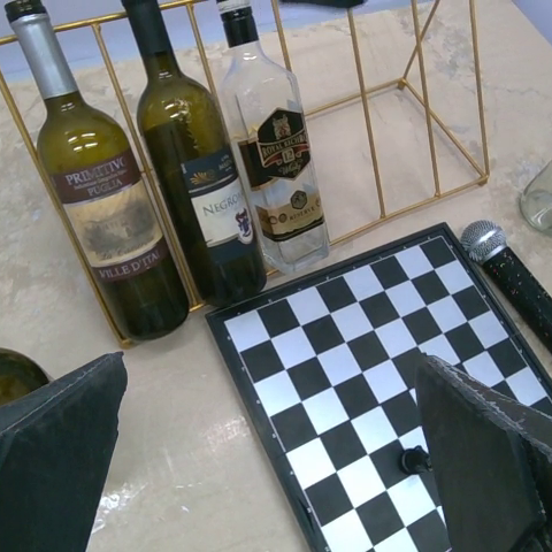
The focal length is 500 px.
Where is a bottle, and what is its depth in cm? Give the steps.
Pixel: (86, 155)
Edges: (52, 184), (130, 149)
Apparent size = sqrt((130 - 52)^2 + (184 - 149)^2) = 85 px
Real size ≈ 6.8 cm
Depth = focal length * real size / apparent size = 500 * 6.8 / 85 = 40.0 cm
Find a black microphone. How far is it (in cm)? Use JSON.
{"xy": [483, 236], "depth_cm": 58.1}
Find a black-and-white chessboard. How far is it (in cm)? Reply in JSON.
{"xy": [323, 344], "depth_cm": 51.5}
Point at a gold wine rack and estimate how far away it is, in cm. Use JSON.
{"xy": [401, 83], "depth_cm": 73.4}
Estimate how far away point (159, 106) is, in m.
0.415
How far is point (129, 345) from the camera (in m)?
0.498
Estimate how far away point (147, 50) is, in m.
0.407
